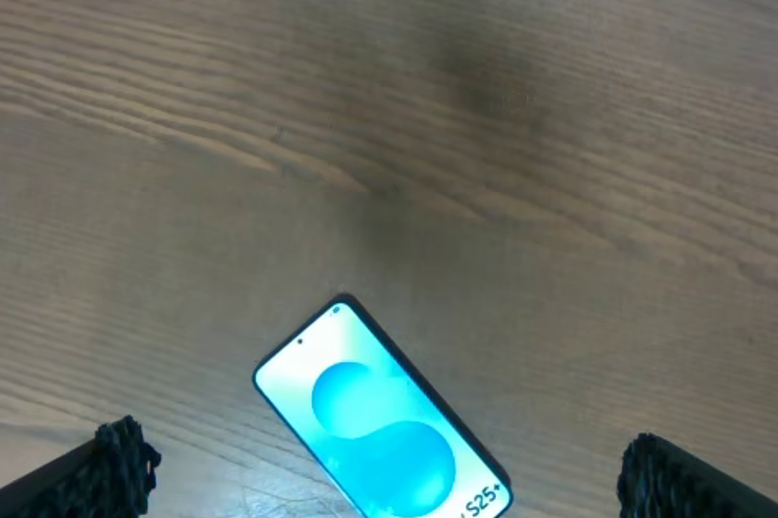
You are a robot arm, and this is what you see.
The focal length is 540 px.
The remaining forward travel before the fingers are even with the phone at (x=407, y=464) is 158 mm.
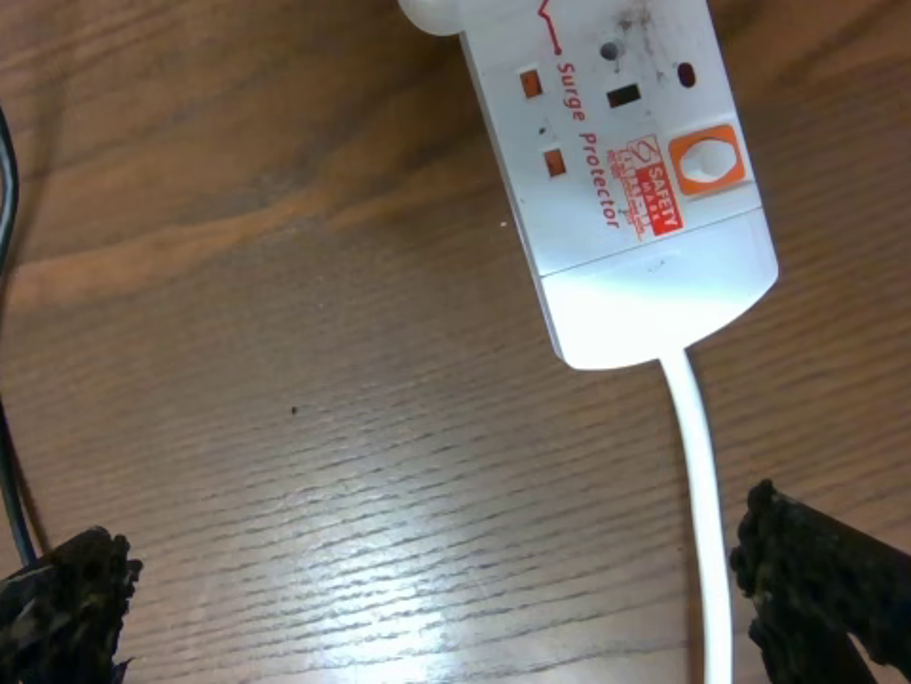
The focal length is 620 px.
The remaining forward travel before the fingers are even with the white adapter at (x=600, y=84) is 107 mm.
